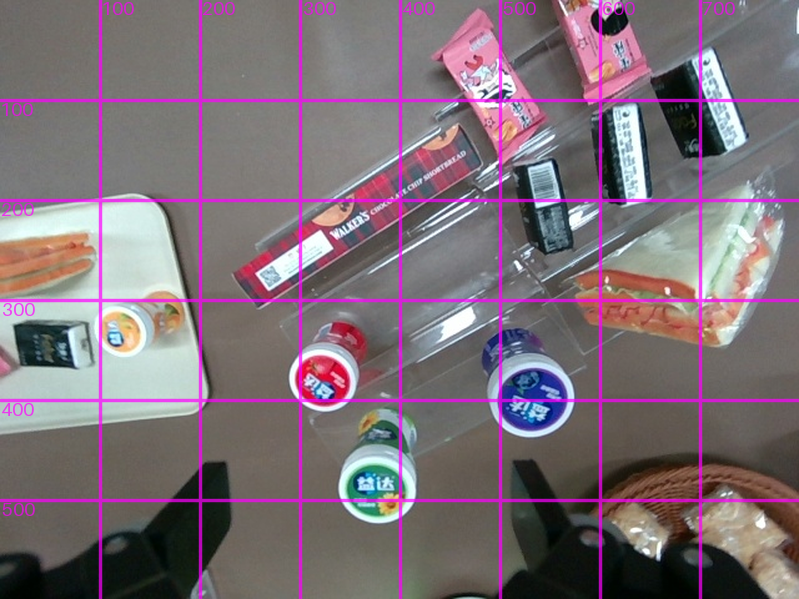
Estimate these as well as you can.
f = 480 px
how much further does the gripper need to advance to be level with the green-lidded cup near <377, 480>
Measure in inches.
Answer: Looking down the gripper's axis, the fingertips are behind the green-lidded cup near <377, 480> by 6.7 inches.
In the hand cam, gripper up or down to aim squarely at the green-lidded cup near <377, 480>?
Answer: Aiming the end effector at the green-lidded cup near <377, 480> requires, in the camera image, a move down.
